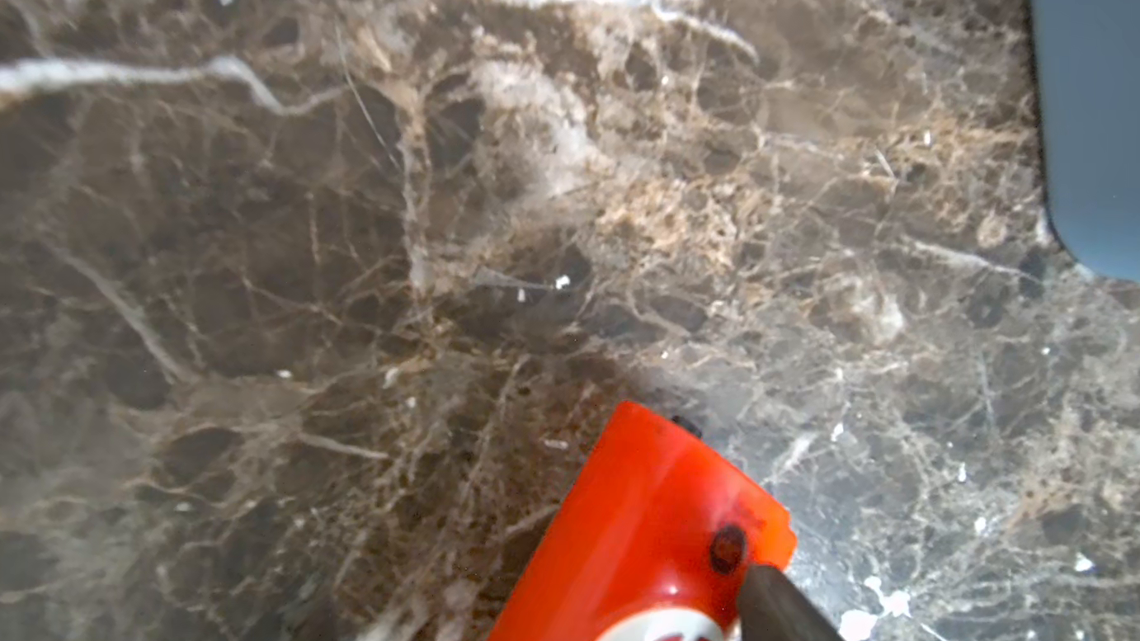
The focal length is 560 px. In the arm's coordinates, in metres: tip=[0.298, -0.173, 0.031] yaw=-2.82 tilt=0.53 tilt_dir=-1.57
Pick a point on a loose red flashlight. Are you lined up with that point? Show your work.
Loose red flashlight: pixel (615, 564)
Spot straight below the gripper: (537, 600)
Offset right in the image ≈ 0.012 m
Offset up in the image ≈ 0.008 m
Image right, in the arm's axes = (cos(yaw), sin(yaw)) = (cos(-2.82), sin(-2.82)) = (-0.949, -0.316)
Image up, in the arm's axes = (-sin(yaw), cos(yaw)) = (0.316, -0.949)
Move = offset right * image right + offset up * image up = 0.012 * (-0.949, -0.316) + 0.008 * (0.316, -0.949) = (-0.009, -0.011) m
New position = tip + move = (0.298, -0.173) + (-0.009, -0.011) = (0.289, -0.184) m
Length of the move = sqrt((-0.009)^2 + (-0.011)^2) = 0.014 m
Lined up (within 0.02 m)? 0.014 < 0.02, so yes
